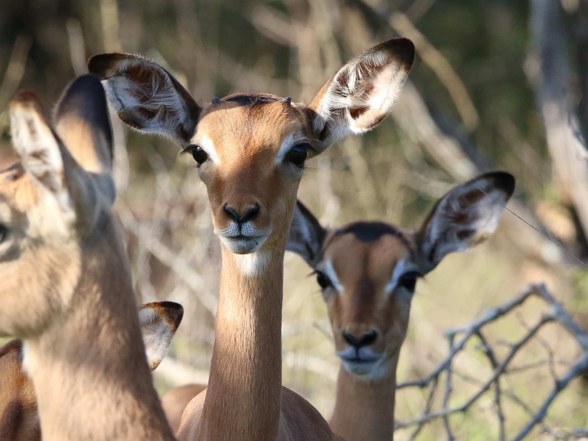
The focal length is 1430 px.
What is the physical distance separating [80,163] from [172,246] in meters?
14.1

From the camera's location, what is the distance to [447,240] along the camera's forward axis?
9.17 m

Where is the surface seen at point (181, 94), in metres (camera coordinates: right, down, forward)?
(-0.52, -0.58, 6.62)

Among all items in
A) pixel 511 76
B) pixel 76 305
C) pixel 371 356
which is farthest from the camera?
pixel 511 76

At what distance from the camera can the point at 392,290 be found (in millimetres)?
8303

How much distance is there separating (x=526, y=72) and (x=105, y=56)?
9156mm

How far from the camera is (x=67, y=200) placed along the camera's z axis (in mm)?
4169

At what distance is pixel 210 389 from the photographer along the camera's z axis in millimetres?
5763

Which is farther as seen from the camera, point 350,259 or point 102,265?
point 350,259

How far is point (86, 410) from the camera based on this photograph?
169 inches

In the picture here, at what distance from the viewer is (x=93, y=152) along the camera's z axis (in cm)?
465

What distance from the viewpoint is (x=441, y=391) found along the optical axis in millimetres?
14015

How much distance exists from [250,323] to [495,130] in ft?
76.9

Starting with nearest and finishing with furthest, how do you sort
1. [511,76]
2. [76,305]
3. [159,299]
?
[76,305] < [159,299] < [511,76]

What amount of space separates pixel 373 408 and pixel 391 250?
109cm

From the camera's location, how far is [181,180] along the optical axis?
19845 millimetres

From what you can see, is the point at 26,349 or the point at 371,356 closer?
the point at 26,349

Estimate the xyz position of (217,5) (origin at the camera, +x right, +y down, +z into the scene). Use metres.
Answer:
(-1.64, -4.62, 30.69)

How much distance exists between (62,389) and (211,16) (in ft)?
85.9

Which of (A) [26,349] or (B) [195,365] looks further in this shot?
(B) [195,365]

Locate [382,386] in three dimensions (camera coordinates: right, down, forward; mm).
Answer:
(495, 928, 7970)

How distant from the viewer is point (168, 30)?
99.8 feet

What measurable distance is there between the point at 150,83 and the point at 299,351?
23.5 feet
